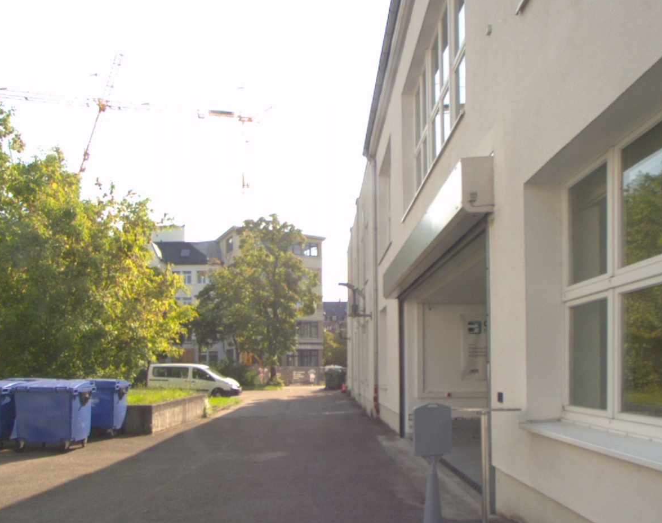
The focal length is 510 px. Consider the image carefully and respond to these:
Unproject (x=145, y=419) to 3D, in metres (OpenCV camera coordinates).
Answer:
(-4.41, 3.71, 11.50)

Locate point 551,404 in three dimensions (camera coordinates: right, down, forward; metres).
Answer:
(1.91, 1.25, 4.36)

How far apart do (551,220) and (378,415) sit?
39.3 ft

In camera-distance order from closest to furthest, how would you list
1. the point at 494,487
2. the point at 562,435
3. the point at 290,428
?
the point at 562,435
the point at 494,487
the point at 290,428

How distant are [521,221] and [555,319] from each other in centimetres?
90

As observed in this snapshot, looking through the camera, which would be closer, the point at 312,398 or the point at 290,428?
the point at 290,428

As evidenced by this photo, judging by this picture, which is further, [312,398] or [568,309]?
[312,398]

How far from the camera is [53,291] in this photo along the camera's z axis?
1410cm

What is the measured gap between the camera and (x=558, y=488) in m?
4.07

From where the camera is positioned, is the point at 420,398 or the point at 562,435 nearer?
the point at 562,435

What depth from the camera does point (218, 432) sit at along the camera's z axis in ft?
42.8

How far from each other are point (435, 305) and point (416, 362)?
136 centimetres

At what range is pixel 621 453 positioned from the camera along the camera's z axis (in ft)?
11.2

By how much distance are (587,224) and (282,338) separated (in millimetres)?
39766

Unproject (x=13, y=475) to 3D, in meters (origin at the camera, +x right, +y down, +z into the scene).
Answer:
(-5.09, 3.38, 7.49)

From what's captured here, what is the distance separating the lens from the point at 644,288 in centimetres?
338

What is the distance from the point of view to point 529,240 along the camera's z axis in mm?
4657

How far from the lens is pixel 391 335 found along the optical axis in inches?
507

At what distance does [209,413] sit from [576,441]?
14.7 metres

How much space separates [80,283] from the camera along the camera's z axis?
13.8 metres

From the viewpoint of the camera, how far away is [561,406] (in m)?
4.33

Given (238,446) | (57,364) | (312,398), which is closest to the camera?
(238,446)

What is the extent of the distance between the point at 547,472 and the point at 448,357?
7742 mm
